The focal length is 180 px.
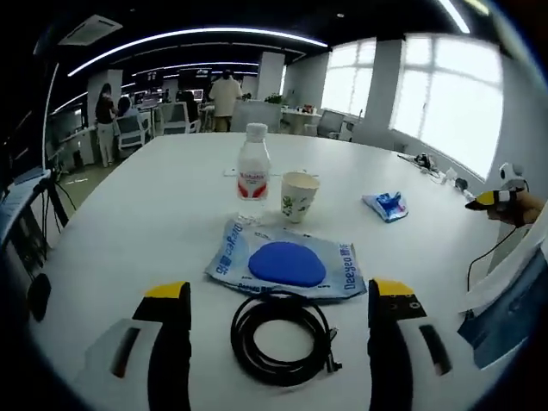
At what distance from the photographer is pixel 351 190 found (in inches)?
19.90

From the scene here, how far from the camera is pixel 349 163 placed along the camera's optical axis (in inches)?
28.89

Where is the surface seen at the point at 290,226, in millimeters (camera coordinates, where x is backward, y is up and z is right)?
(-344, -39, 32)

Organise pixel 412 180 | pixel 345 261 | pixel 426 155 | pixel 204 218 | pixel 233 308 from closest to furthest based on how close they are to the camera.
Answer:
pixel 233 308 < pixel 345 261 < pixel 204 218 < pixel 412 180 < pixel 426 155

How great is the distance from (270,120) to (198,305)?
164.7 cm

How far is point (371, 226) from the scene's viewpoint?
1.204 feet

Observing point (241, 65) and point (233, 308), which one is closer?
point (233, 308)

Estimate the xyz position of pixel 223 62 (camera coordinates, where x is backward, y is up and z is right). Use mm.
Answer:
(-4524, 4770, -1739)

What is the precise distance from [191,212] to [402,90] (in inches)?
123.48

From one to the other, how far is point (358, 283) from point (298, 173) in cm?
23.0

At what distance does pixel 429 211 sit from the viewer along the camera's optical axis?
1.525 ft

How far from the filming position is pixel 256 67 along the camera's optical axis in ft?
16.327

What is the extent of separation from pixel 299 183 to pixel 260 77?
6.140 meters

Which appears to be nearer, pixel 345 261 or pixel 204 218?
pixel 345 261

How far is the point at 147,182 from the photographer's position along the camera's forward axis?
1.405 ft

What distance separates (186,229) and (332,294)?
26.2cm

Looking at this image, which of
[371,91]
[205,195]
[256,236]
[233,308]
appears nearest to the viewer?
[233,308]

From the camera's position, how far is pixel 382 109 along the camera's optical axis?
7.461ft

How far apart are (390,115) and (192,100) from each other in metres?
3.149

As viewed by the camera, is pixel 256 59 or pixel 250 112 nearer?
pixel 250 112

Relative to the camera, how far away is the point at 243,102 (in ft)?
4.963

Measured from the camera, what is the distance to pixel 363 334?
16.8cm

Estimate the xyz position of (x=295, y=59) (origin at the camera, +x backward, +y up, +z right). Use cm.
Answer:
(-495.6, 522.8, 74.3)
